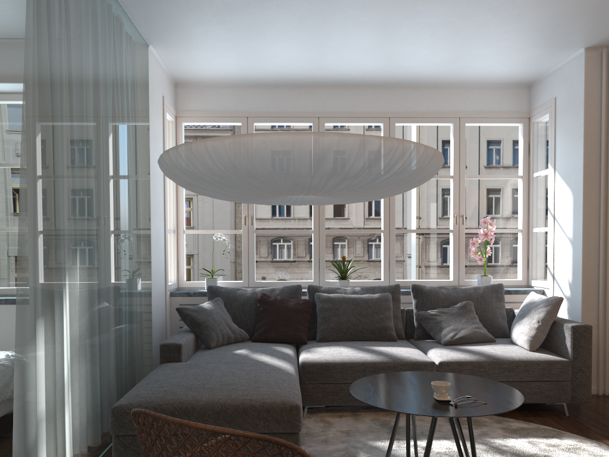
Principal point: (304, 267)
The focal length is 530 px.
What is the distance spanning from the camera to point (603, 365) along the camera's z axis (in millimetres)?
4290

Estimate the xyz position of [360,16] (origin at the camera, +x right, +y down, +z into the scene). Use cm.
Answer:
(39, -173, 362)

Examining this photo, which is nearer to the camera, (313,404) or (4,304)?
(4,304)

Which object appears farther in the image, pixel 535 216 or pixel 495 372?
pixel 535 216

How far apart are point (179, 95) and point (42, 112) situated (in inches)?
114

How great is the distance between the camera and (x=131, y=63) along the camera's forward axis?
367 cm

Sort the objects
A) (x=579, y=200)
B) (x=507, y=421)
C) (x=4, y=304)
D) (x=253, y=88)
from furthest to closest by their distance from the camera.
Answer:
1. (x=253, y=88)
2. (x=579, y=200)
3. (x=507, y=421)
4. (x=4, y=304)

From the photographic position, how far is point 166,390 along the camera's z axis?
2826mm

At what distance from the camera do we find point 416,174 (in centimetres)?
245

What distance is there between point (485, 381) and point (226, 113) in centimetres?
352

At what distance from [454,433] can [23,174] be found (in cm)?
222

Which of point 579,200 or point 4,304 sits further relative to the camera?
point 579,200

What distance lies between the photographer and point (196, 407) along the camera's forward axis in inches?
104

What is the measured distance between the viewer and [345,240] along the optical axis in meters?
59.3

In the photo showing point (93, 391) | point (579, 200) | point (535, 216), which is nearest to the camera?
point (93, 391)

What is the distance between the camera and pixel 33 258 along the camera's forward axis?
2248 mm

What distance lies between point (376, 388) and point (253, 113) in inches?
130

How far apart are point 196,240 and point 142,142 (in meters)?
59.5

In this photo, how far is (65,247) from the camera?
256 cm

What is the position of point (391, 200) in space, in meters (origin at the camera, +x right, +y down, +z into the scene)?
(0.85, -0.66, 5.15)

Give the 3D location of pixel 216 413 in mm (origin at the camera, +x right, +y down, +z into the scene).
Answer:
(-441, 732, 2642)

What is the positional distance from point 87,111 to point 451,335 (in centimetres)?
298

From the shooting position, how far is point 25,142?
7.16ft
